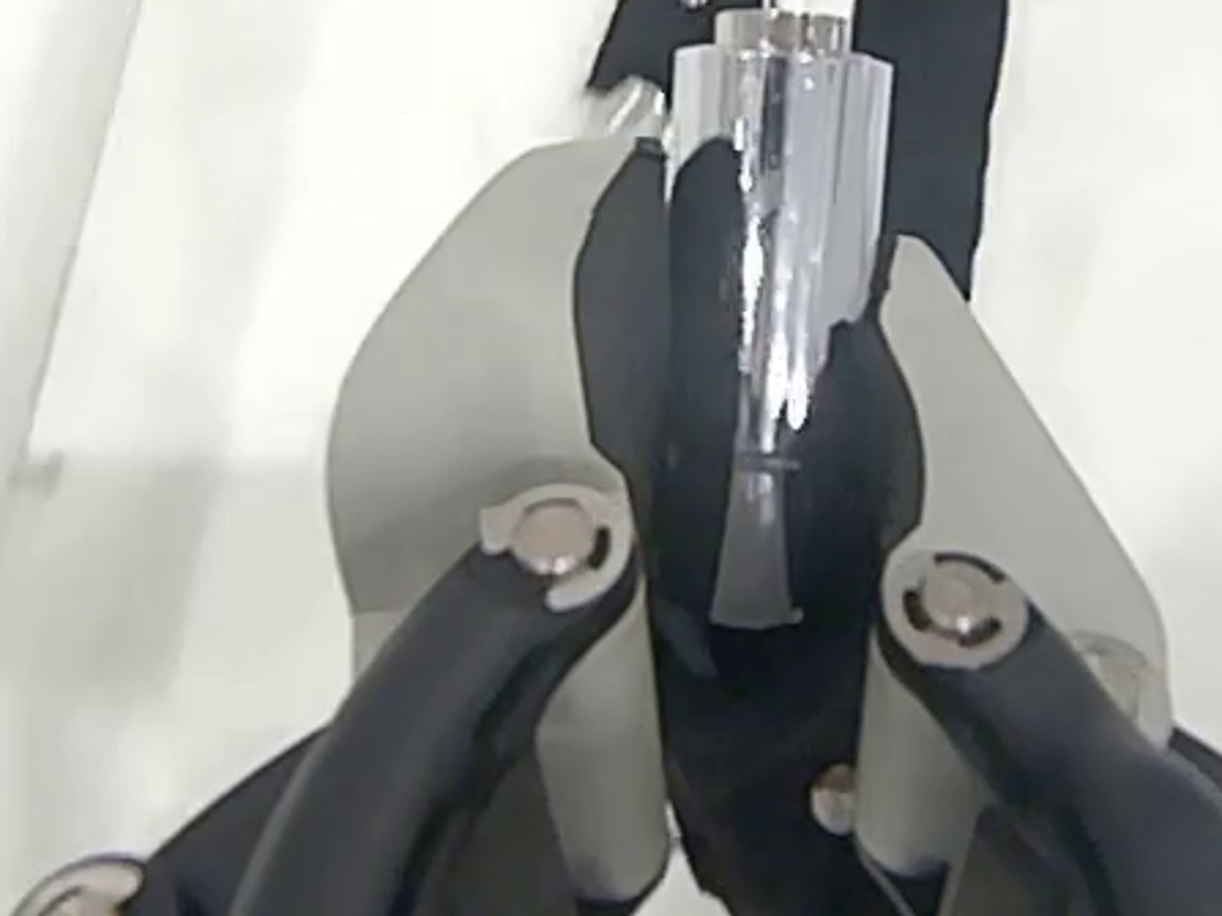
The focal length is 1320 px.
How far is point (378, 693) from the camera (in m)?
0.08
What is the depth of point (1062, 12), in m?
0.31
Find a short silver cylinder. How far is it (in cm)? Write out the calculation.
Pixel: (783, 91)
Edges: (743, 626), (786, 15)
Size in the image = √((786 - 743)² + (626 - 15)²) = 613 px
True size ≈ 5.2 cm
Depth = focal length × true size / size in the image = 1320 × 5.2 / 613 = 11.2 cm
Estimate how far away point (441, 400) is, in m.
0.10
